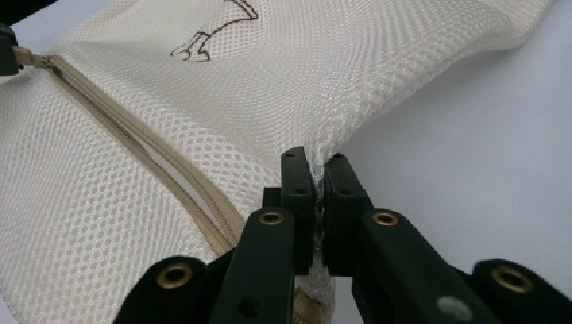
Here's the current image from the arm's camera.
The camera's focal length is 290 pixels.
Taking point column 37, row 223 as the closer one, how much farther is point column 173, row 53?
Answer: 10.0 centimetres
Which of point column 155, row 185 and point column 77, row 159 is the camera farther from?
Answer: point column 77, row 159
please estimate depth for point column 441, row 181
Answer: 16.6 centimetres
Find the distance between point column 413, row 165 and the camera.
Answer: 17.5 centimetres
